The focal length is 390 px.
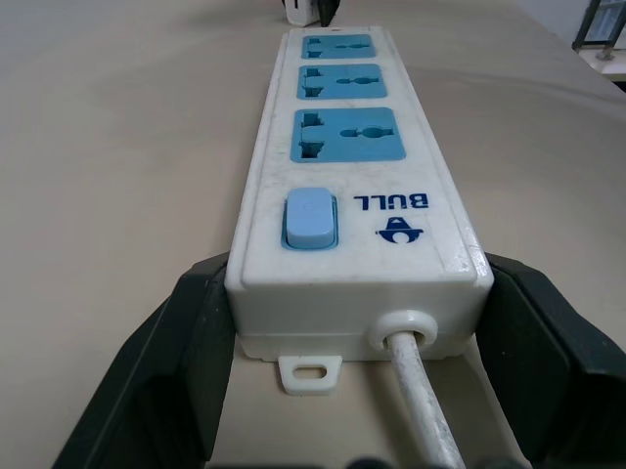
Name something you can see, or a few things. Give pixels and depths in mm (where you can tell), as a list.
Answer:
- thin white cord (420,400)
- pale blue switch (310,217): 87 mm

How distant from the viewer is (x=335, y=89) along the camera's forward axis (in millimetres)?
145

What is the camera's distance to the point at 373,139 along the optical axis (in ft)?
0.385

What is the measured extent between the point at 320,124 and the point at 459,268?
0.071 m

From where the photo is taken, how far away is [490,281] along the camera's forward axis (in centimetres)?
7.9

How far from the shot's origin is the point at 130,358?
0.206ft

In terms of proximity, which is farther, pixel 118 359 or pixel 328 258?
pixel 328 258

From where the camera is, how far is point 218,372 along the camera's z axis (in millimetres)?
78

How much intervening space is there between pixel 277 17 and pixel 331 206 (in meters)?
0.308

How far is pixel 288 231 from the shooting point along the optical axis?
8.5 cm

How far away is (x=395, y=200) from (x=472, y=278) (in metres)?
0.028

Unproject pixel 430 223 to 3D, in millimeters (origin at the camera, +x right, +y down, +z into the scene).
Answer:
(27, -3, 90)

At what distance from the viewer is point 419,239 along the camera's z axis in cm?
8.7

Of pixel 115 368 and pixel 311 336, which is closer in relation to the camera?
pixel 115 368

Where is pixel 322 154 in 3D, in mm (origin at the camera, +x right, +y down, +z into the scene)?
(3, -24, 112)

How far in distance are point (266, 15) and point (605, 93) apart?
0.268 meters

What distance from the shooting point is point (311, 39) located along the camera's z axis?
0.193 metres
